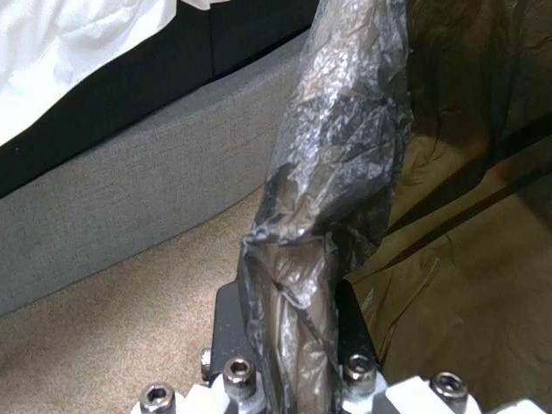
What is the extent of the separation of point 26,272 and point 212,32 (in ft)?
1.177

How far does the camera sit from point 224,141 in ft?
2.197

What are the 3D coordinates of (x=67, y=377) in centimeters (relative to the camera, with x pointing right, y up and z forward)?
(-26.8, -16.4, 51.6)

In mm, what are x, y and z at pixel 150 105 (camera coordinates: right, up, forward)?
(-172, 103, 574)

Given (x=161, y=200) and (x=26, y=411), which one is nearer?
(x=26, y=411)

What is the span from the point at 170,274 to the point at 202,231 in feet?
0.282

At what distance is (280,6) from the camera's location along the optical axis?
0.686m

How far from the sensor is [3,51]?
1.203ft

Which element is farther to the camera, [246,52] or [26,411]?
[246,52]

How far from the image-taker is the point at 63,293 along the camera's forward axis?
0.597 metres

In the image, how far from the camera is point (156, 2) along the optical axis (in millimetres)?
456

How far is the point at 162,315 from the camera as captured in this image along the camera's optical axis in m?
0.583

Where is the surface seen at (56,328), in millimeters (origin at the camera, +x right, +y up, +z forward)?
(-305, -126, 561)

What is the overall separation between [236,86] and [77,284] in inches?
12.88

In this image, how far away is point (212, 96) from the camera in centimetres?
63.3

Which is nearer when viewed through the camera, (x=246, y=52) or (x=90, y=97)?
(x=90, y=97)

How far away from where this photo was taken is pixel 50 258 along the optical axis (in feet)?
1.866

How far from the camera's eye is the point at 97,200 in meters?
0.572

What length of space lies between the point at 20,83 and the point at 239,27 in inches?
13.00

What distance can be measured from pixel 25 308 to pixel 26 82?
29.9cm

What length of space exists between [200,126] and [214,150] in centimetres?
4.4
